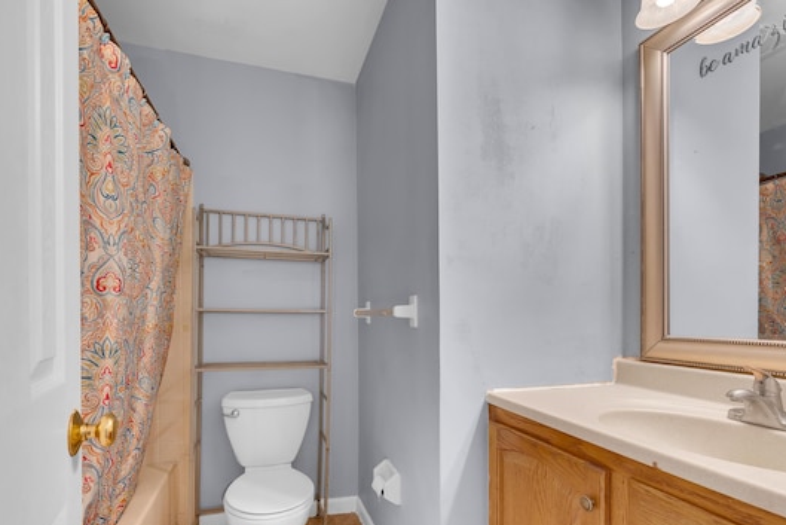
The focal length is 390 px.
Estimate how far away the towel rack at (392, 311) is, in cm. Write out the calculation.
Edge pixels: (353, 311), (418, 311)
Real size ≈ 23.7 cm
Size in the image = 418 − 353 = 65 px
Distance from the camera = focal length × real size / size in the image = 390 × 23.7 / 65 = 142.2 cm
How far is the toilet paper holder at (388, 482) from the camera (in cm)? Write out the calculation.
Edge pixels: (387, 458), (387, 501)
Real size ≈ 16.6 cm
Size in the image = 501 − 458 = 43 px
Distance from the camera = focal length × real size / size in the image = 390 × 16.6 / 43 = 150.6 cm
